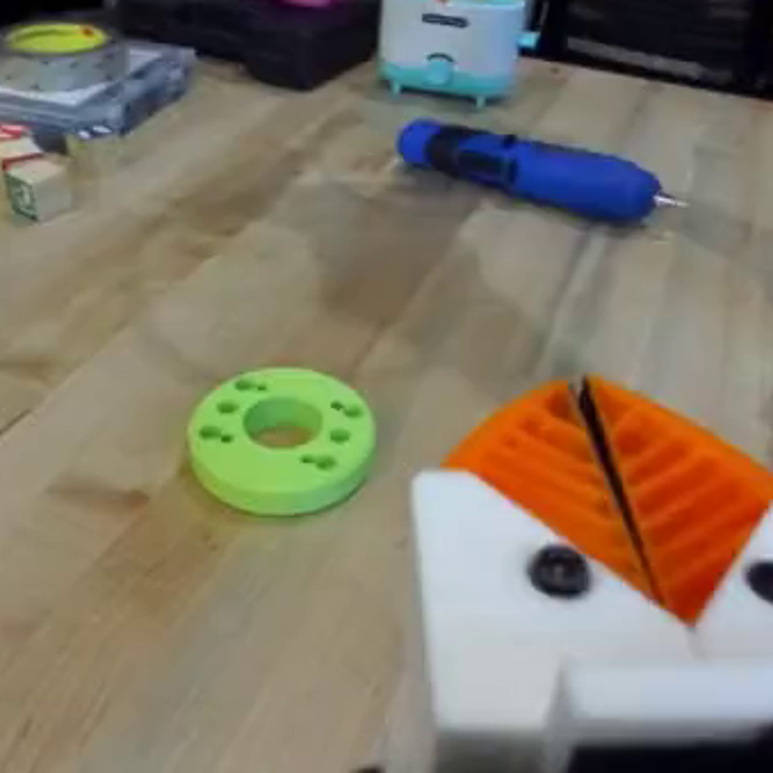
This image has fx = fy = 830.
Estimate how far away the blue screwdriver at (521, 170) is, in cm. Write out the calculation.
Actual size ≈ 22.9 cm
Edge pixels: (396, 145), (680, 202)
Size in pixels = √((680 − 396)² + (202 − 145)²) = 290 px
Depth = focal length × actual size / size in pixels = 830 × 22.9 / 290 = 65.5 cm
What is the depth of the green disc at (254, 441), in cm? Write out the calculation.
Actual size ≈ 8.4 cm
Edge pixels: (190, 441), (372, 441)
Size in pixels = 372 − 190 = 182 px
Depth = focal length × actual size / size in pixels = 830 × 8.4 / 182 = 38.3 cm
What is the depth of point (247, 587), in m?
0.341
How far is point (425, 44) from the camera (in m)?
0.773
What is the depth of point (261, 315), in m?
0.497
